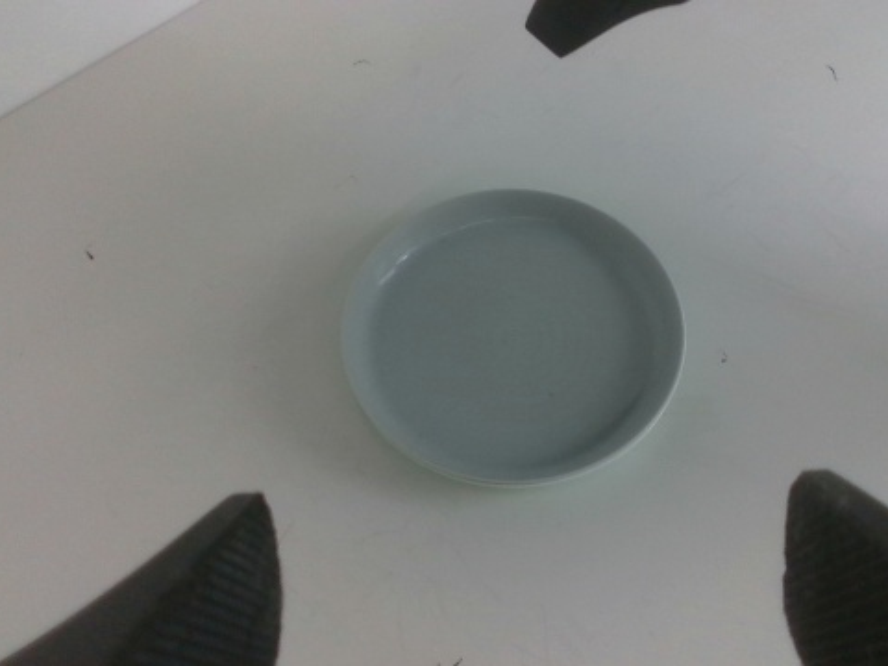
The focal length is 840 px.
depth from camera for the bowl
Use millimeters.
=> 486 mm
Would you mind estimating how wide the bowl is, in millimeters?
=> 191 mm
